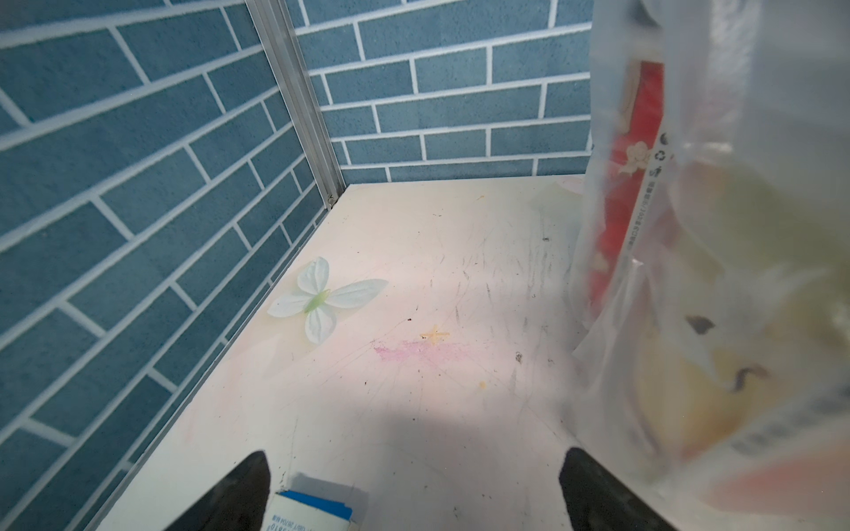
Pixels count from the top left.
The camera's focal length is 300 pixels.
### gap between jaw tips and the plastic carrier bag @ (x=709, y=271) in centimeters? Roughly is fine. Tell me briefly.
approx 10 centimetres

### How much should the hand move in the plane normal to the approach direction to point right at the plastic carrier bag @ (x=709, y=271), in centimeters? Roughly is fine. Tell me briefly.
Move the gripper 8 centimetres right and 5 centimetres up.

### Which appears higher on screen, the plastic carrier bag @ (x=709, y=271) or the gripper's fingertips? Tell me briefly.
In the image, the plastic carrier bag @ (x=709, y=271) appears higher than the gripper's fingertips.

